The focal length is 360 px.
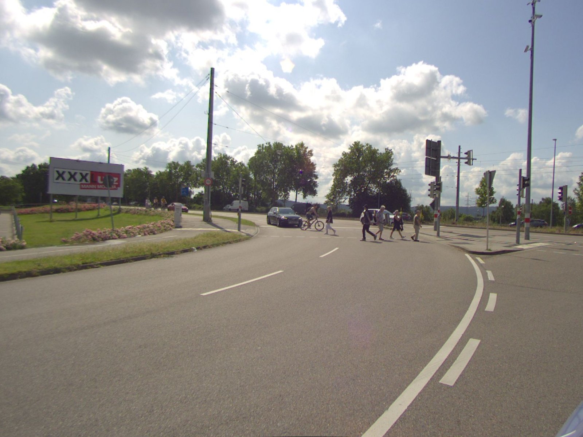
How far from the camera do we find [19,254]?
10.9 meters

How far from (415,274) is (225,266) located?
486 centimetres

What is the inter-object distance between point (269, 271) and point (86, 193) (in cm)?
4557

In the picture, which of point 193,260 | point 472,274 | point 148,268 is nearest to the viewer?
point 472,274

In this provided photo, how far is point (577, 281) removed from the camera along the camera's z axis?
7796 millimetres

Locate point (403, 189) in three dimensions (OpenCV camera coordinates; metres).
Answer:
(20.16, -4.93, 63.94)

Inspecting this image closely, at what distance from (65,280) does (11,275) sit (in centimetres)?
157

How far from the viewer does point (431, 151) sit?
25.0 metres

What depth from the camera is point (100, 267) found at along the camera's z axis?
9.42 metres

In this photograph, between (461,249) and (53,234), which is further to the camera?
(53,234)

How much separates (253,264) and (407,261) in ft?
14.8

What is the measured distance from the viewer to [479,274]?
8.47 metres

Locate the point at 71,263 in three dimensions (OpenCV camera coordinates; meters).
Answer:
(-5.53, 1.09, 9.42)

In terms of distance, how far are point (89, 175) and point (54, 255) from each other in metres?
41.8

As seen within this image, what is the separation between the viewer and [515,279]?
7.98 metres

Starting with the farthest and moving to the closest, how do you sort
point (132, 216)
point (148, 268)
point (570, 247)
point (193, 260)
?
point (132, 216) > point (570, 247) > point (193, 260) > point (148, 268)

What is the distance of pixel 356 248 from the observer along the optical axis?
549 inches

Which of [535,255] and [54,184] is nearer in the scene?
[535,255]

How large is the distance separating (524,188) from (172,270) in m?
19.4

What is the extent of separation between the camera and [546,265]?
10060mm

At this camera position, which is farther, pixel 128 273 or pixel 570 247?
pixel 570 247

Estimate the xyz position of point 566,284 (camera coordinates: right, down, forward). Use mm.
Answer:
(5921, 1373, 7499)

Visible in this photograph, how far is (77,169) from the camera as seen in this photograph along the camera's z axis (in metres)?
46.1
